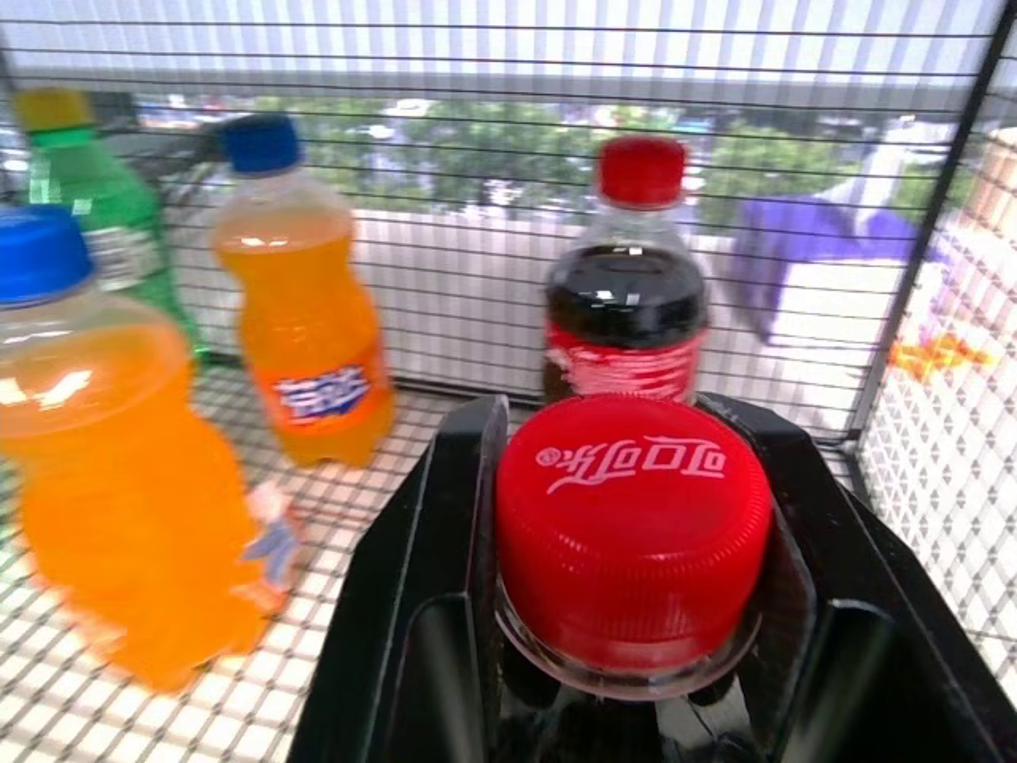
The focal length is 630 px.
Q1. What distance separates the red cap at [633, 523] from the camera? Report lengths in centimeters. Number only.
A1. 6.4

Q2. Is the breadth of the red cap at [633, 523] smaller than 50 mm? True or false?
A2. True.

